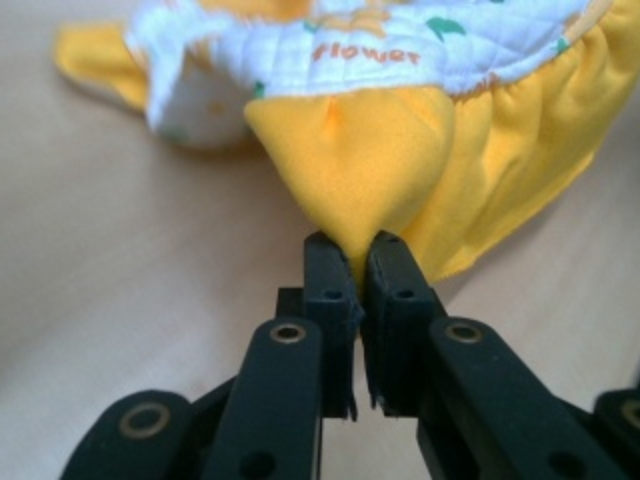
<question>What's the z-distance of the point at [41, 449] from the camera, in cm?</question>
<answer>Depth: 12.9 centimetres.</answer>
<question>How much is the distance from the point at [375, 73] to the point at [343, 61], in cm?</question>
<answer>Somewhere around 1.0 centimetres.</answer>
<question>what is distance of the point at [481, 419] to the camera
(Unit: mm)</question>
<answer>54 millimetres, roughly.</answer>
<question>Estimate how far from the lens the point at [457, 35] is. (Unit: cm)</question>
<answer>Estimated at 13.7 centimetres.</answer>
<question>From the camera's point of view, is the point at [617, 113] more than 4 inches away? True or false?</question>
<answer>True.</answer>
